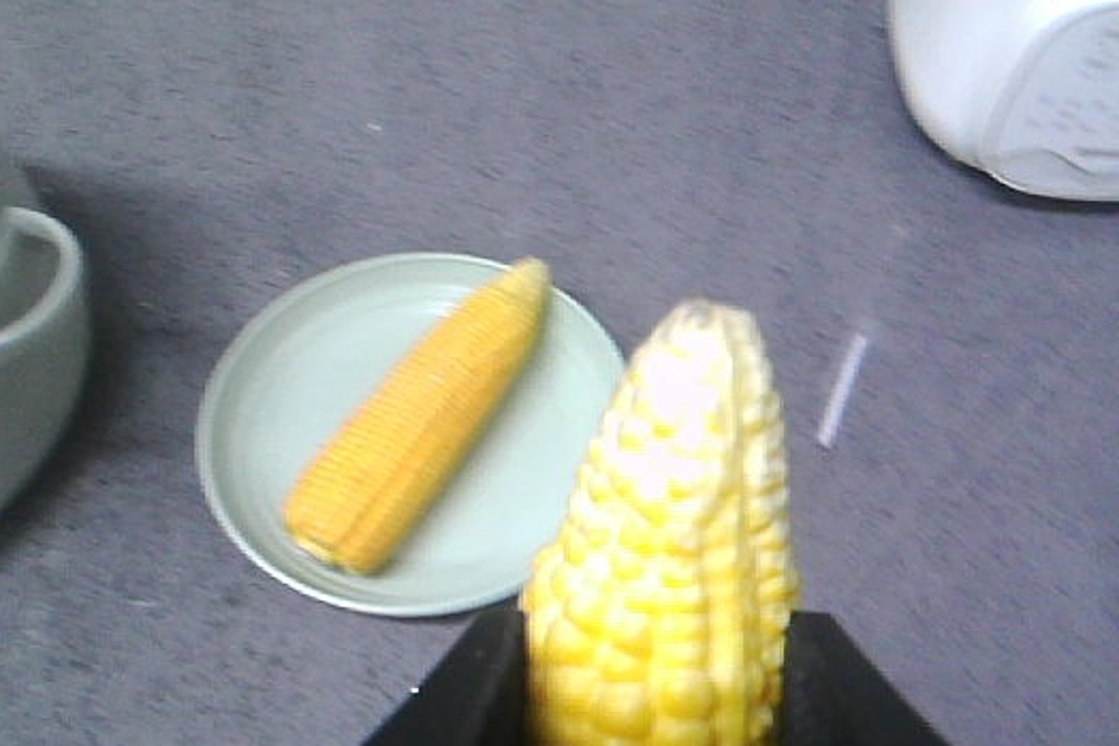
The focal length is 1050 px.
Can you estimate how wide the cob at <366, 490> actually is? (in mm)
Just about 46 mm.
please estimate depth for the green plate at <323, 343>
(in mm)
Its depth is about 504 mm.
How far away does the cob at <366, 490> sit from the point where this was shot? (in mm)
Around 428 mm.
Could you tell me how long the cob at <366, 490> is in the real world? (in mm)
I'd put the cob at <366, 490> at 171 mm.
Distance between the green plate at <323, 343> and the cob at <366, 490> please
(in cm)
Close to 10.8 cm.
